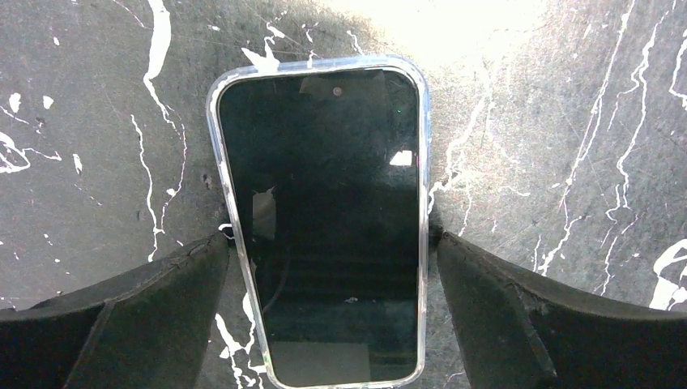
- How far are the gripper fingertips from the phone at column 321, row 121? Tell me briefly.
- approx 51 millimeters
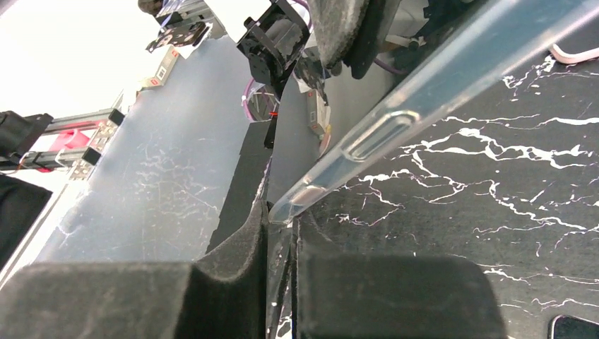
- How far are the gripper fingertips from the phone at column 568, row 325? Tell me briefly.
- approx 246 millimeters
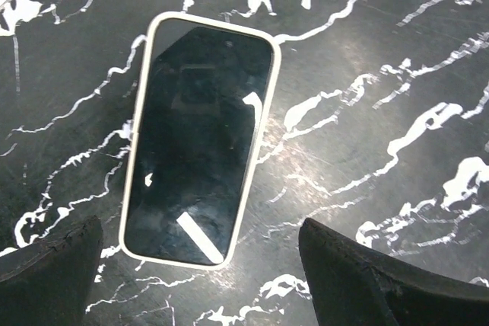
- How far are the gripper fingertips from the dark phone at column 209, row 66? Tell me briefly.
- approx 92 millimeters
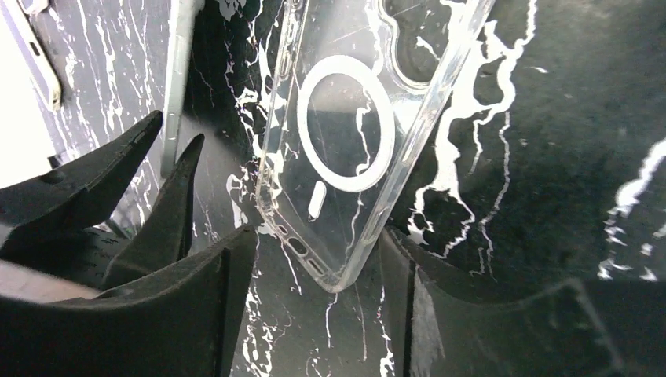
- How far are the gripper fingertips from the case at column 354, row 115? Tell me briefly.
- approx 52 millimeters
